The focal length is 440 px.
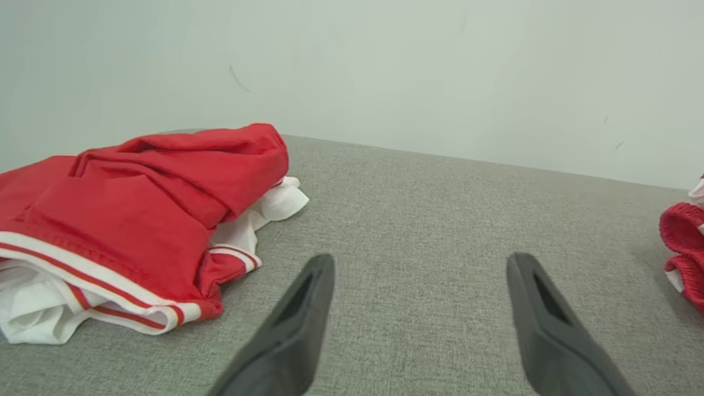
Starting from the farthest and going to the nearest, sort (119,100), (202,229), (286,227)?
1. (119,100)
2. (286,227)
3. (202,229)

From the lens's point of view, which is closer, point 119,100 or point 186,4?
point 186,4

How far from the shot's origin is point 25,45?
65.6 cm

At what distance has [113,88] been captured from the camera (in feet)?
2.17

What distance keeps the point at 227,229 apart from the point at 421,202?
0.14m

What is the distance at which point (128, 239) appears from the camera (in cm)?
22.5

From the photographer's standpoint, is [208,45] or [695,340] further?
[208,45]

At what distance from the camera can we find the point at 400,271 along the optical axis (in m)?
0.26

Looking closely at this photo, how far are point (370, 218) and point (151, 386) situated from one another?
16.8 cm

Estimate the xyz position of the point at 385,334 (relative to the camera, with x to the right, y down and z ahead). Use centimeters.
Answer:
(1.7, 7.0, 22.0)

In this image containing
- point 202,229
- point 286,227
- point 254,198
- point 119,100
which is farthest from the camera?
point 119,100

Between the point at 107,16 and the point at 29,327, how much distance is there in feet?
1.75

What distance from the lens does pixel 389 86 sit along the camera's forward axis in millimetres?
598

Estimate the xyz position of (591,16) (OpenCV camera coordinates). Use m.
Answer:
(0.299, -0.230, 0.522)

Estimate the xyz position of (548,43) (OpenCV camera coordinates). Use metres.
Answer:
(0.252, -0.201, 0.543)

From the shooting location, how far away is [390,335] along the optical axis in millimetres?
220

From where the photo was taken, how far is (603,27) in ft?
1.72

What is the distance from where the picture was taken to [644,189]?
415 mm

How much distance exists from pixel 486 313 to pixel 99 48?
2.102 ft

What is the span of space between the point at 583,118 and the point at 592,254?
36.2 centimetres

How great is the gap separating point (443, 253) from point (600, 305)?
3.95 inches

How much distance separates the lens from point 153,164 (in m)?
0.26

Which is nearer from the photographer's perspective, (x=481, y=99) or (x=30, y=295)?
(x=30, y=295)
